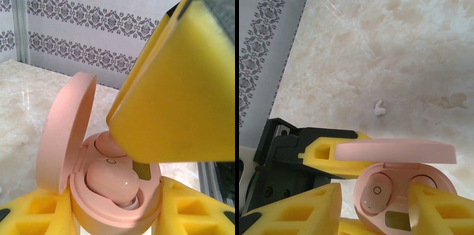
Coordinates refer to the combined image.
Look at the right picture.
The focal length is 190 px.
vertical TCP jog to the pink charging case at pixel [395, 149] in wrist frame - up: 0.029 metres
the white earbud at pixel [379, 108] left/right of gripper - right
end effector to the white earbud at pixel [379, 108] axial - 0.277 metres
